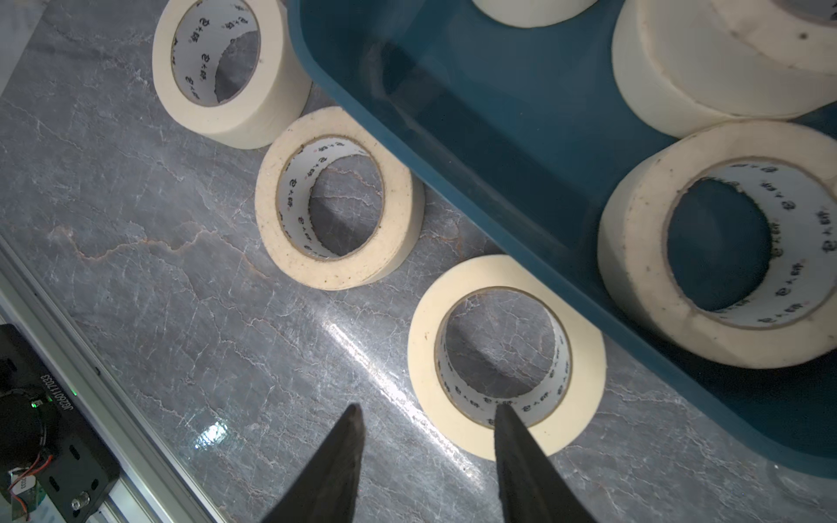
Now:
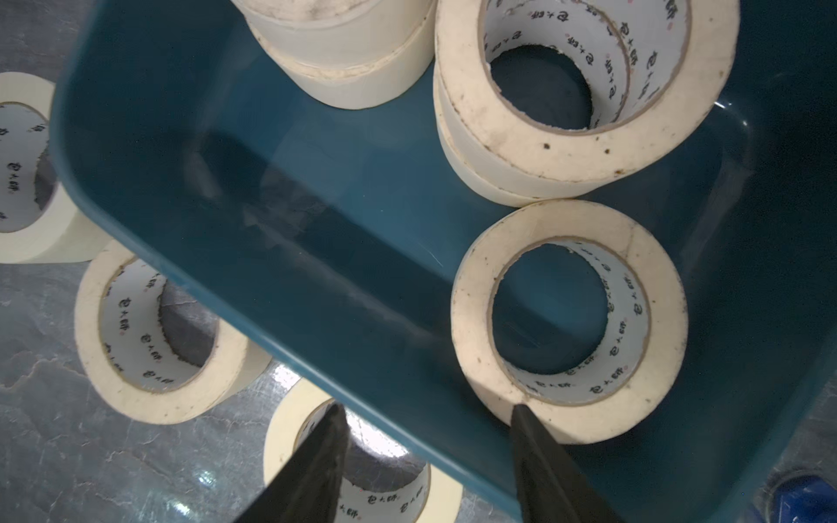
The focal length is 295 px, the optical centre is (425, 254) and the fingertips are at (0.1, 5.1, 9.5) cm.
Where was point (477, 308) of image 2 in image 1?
[654, 217]
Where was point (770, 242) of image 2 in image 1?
out of view
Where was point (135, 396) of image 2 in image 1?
[300, 260]
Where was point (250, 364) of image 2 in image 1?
[402, 250]
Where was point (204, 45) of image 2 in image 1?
out of view
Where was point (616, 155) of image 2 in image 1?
out of view
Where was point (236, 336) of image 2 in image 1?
[399, 220]
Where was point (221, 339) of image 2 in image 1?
[384, 220]
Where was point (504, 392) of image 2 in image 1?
[670, 303]
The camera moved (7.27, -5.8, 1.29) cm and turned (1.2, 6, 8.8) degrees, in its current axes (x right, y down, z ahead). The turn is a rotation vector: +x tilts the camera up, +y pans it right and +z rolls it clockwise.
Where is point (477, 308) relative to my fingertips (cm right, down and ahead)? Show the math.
Match in image 1: (654, 217)
Lens distortion: small
Without the rotation = (654, 217) rotated by (-1.2, -6, -8.8) degrees = (600, 196)
Parallax in x = 600 − 477 = 123 px
Pixels from centre = 600 − 425 = 175 px
Depth = (focal length × move right − pixels from centre × move ahead) ÷ parallax = (295 × 7.27 − 175 × 1.29) ÷ 123 = (2144.65 − 225.75) ÷ 123 = 1918.9 ÷ 123 = 15.6 cm
Right of the camera ≈ 2.7 cm
Down from the camera ≈ 2.6 cm
Offset = (right, down, depth) − fingertips = (2.7, 2.6, 15.6) − (0.1, 5.1, 9.5) = (2.6, -2.5, 6.1) cm
Between the fingers? no
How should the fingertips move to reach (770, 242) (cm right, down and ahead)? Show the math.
Match in image 1: out of view, so can't triangulate
Depth ≈ 14.9 cm
Right of the camera = (x − centre x) × depth ÷ focal length = (770 − 425) × 14.9 ÷ 295 = 17.4 cm
Down from the camera = (y − centre y) × depth ÷ focal length = (242 − 254) × 14.9 ÷ 295 = -0.6 cm
Offset = (right, down, depth) − fingertips = (17.4, -0.6, 14.9) − (0.1, 5.1, 9.5) = (17.3, -5.7, 5.4) cm
Between the fingers? no
